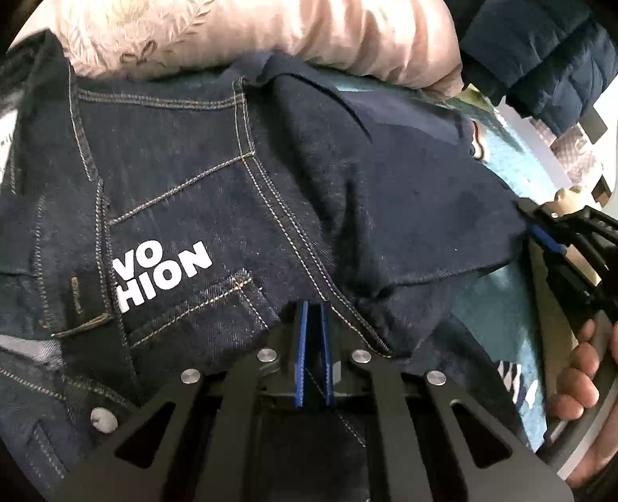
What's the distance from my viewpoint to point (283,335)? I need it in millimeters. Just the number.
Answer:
90
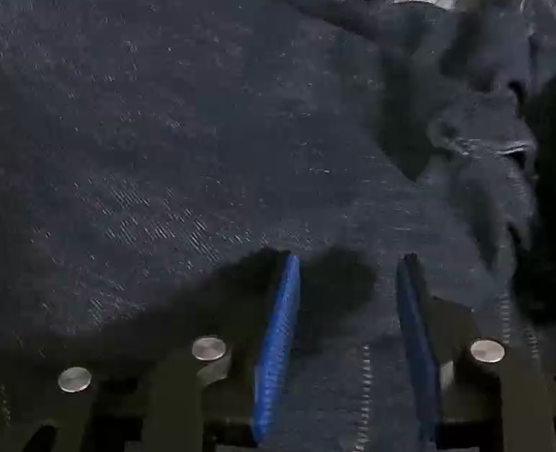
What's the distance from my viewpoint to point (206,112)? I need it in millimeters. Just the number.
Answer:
150
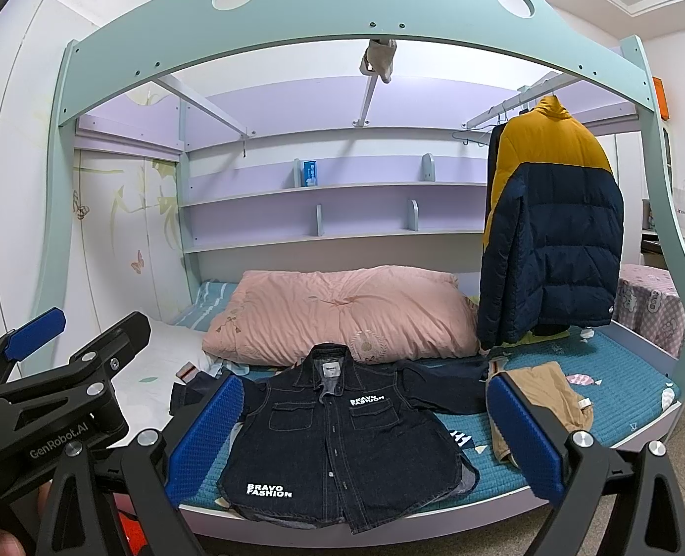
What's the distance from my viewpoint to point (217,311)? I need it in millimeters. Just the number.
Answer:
1317
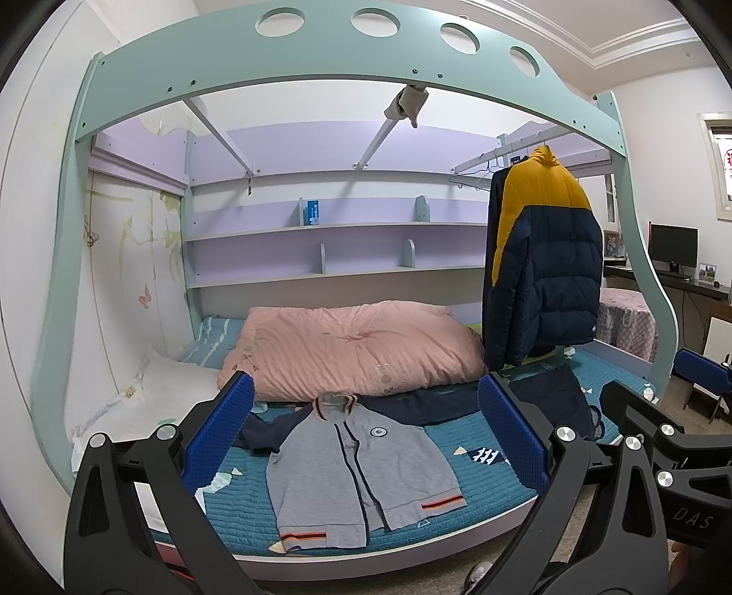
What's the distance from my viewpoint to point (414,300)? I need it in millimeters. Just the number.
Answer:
1564
